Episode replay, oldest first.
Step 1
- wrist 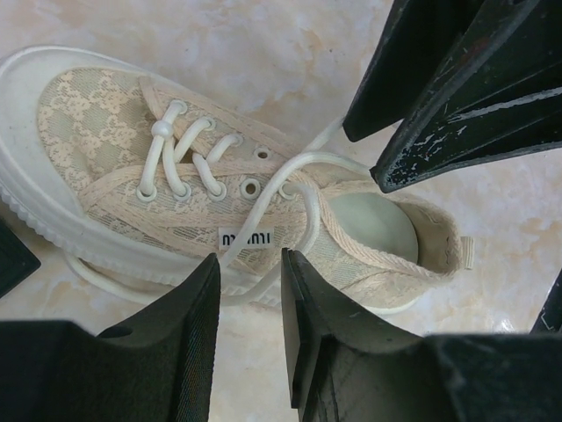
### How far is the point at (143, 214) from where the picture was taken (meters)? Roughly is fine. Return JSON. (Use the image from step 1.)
{"answer_m": 0.16}

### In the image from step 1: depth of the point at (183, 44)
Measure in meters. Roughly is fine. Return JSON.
{"answer_m": 0.25}

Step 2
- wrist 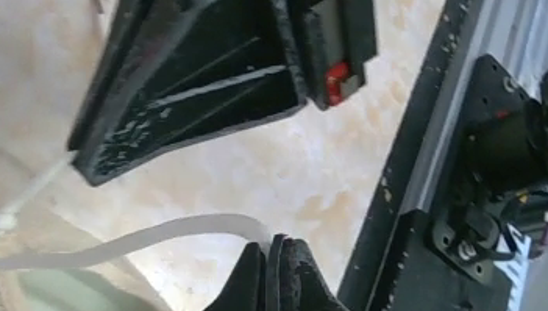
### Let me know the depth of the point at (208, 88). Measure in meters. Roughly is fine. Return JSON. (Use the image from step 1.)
{"answer_m": 0.25}

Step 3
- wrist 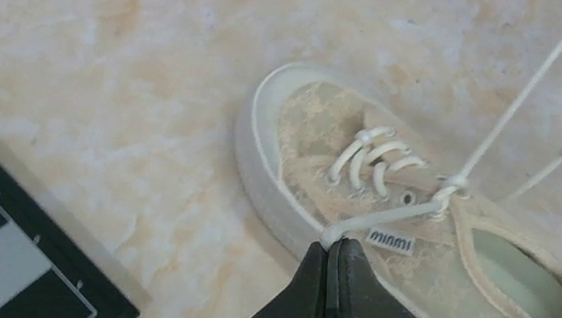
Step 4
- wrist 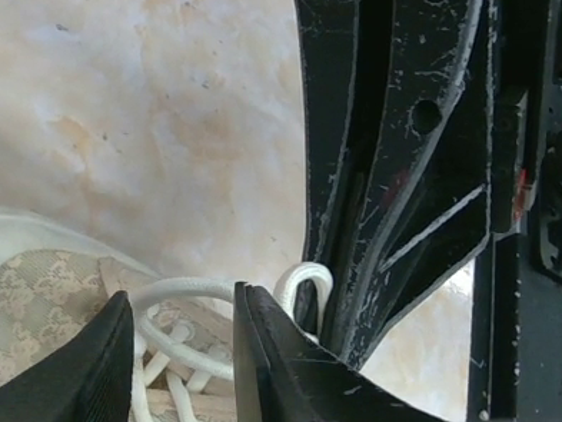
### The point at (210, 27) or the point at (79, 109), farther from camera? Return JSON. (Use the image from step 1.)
{"answer": "point at (210, 27)"}

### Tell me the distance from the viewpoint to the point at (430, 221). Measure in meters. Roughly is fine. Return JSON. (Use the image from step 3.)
{"answer_m": 0.25}

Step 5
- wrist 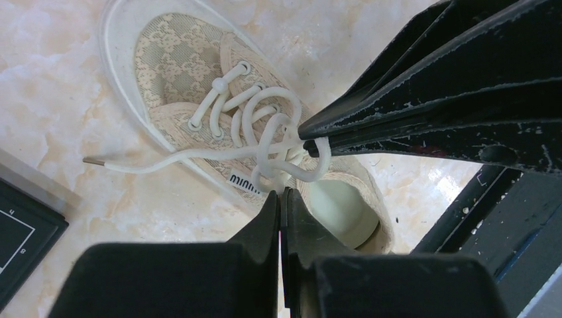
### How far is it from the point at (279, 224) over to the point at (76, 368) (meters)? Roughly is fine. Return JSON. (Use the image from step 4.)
{"answer_m": 0.26}

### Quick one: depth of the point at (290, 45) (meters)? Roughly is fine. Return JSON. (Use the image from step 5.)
{"answer_m": 0.23}

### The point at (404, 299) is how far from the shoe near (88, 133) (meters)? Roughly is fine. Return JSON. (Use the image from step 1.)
{"answer_m": 0.18}

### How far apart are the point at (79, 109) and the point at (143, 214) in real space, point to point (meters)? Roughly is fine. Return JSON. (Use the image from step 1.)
{"answer_m": 0.06}

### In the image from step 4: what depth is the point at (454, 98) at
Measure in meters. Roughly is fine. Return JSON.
{"answer_m": 0.17}

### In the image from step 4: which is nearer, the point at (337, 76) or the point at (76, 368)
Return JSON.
{"answer": "point at (76, 368)"}

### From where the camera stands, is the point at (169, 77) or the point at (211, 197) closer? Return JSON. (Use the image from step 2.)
{"answer": "point at (169, 77)"}

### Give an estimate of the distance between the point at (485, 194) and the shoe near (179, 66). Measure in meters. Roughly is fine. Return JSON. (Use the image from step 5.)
{"answer_m": 0.32}

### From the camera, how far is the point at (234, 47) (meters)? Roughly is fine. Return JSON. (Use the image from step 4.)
{"answer_m": 0.37}

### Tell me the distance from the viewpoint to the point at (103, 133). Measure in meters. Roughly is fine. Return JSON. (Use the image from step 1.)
{"answer_m": 0.18}

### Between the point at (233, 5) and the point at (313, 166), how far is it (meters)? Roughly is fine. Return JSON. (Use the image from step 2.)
{"answer_m": 0.26}

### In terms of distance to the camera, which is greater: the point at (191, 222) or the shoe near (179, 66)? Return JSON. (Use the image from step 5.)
{"answer": "point at (191, 222)"}

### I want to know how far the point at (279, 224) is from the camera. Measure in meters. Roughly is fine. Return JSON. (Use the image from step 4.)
{"answer_m": 0.34}

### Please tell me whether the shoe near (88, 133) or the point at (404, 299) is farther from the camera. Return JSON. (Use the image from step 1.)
{"answer": "point at (404, 299)"}

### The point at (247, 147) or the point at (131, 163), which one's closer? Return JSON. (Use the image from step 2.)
{"answer": "point at (131, 163)"}

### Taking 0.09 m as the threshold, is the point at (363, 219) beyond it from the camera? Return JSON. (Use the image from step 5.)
{"answer": true}

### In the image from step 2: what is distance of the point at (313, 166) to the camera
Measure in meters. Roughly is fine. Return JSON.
{"answer_m": 0.45}

